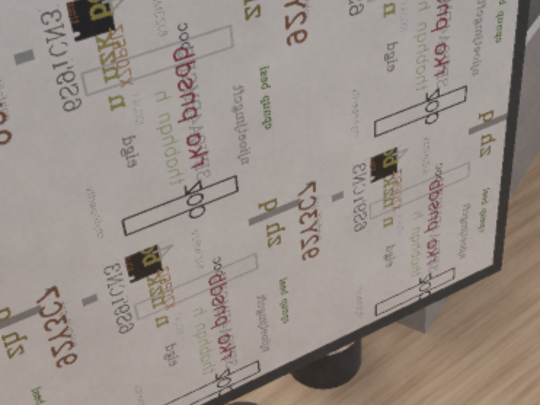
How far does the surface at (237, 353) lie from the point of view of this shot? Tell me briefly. Around 56 cm.
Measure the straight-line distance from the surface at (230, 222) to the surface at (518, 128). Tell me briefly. Around 43 cm, point to point.
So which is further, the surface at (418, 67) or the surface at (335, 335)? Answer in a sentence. The farther one is the surface at (335, 335).
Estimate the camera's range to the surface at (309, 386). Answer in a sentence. It's 75 cm away.
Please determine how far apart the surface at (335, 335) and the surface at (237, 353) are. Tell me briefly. Estimated: 7 cm.
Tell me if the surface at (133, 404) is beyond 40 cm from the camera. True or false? true
